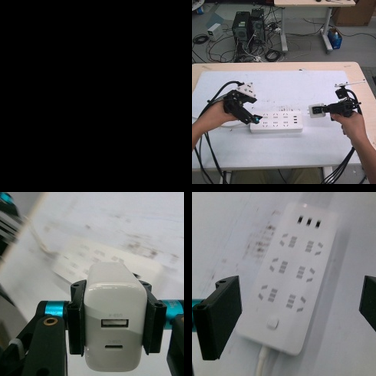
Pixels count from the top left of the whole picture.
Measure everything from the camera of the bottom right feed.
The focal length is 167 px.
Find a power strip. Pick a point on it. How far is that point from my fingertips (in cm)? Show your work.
Where the fingertips would meet: pixel (300, 295), depth ≈ 11.4 cm
Power strip: pixel (292, 276), depth ≈ 22.6 cm
Ahead = object depth − fingertip depth = 22.6 − 11.4 = 11.2 cm
Right of the fingertips ≈ -0.1 cm
Down from the fingertips ≈ -1.8 cm
Distance = √(ahead² + right² + down²) = √(11.2² + (-0.1)² + (-1.8)²) = 11.3 cm
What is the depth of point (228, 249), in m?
0.275
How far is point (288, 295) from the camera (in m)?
0.217
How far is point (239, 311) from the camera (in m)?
0.104
